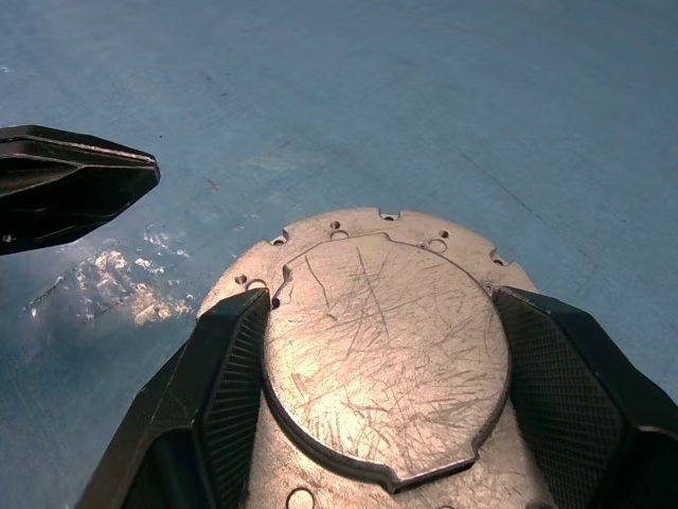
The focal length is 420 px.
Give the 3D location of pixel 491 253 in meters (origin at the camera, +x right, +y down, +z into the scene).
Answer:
(0.044, 0.000, 0.117)

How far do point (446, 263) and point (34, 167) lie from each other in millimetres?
106

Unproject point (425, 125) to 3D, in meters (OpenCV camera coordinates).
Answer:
(0.047, -0.066, 0.213)

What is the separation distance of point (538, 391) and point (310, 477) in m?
0.047

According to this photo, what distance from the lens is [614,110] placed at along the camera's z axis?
8.86 inches

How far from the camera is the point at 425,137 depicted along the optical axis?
0.678ft

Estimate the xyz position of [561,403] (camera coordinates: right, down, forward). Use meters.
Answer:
(0.041, 0.027, 0.074)

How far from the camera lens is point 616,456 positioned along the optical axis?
6.1cm

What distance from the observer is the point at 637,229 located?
0.171 metres

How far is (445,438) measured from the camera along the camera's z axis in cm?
7.9

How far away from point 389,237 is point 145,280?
0.093m

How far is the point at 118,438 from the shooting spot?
0.060 metres

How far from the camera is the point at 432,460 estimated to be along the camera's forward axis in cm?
7.7

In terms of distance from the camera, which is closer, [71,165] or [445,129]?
[71,165]

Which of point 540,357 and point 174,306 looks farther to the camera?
point 174,306

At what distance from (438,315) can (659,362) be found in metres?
0.093

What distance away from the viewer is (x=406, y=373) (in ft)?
0.288

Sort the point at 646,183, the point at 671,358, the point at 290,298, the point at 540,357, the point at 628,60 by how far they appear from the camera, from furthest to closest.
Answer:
the point at 628,60 > the point at 646,183 > the point at 671,358 > the point at 290,298 > the point at 540,357

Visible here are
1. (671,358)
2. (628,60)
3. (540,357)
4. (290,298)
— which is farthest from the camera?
(628,60)

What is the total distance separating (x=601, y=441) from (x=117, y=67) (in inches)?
11.24

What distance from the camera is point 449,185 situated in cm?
18.6

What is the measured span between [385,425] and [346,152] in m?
0.145

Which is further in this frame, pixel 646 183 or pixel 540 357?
pixel 646 183
